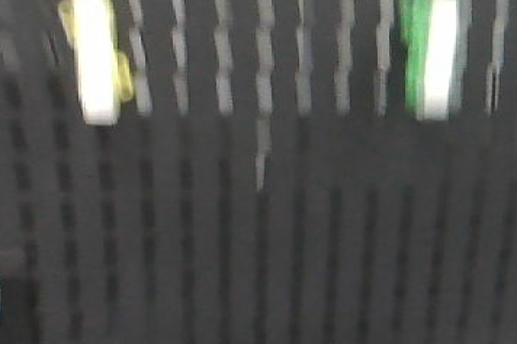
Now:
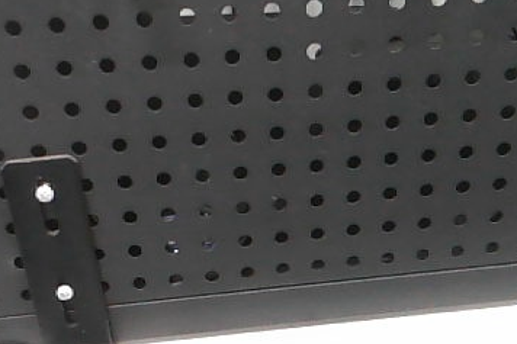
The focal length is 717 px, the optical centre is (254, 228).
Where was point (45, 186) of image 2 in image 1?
out of view
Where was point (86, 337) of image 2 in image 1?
out of view
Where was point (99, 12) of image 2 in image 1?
[63, 132]
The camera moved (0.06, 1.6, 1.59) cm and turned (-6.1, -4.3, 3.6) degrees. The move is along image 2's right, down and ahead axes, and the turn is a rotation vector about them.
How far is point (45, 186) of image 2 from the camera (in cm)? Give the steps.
Match in image 1: out of view, so can't triangulate
Estimated depth ≈ 29.1 cm
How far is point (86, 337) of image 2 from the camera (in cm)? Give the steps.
Match in image 1: out of view, so can't triangulate
Estimated depth ≈ 32.0 cm
